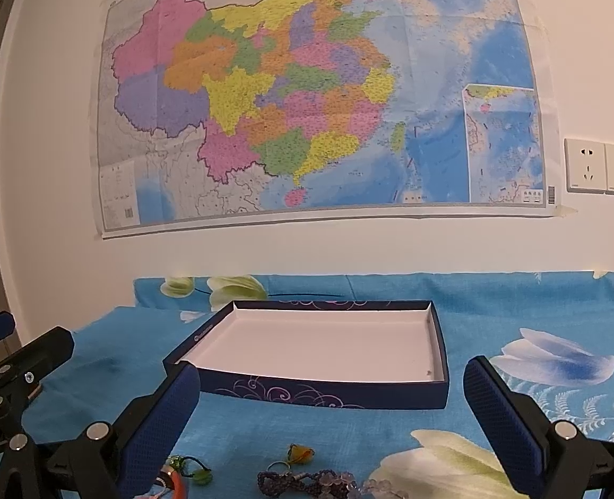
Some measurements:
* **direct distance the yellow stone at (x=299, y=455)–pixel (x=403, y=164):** 41.5 cm
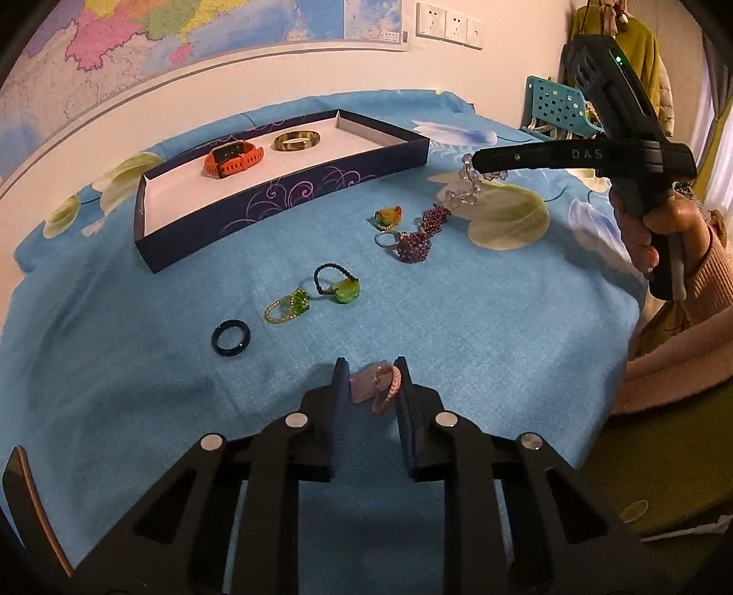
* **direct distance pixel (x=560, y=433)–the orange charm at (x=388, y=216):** 17.8 cm
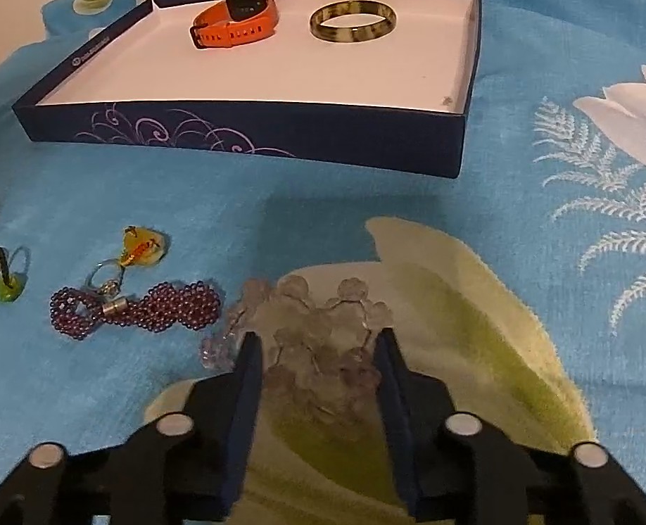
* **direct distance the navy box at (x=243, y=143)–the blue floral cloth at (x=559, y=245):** 14.5 cm
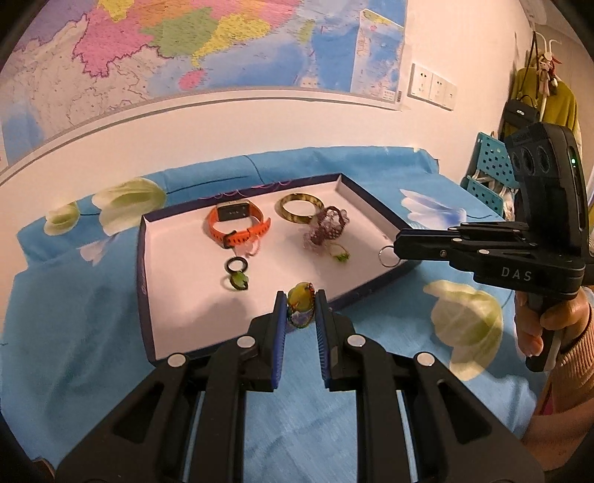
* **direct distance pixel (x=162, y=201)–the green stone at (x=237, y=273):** 19.2 cm
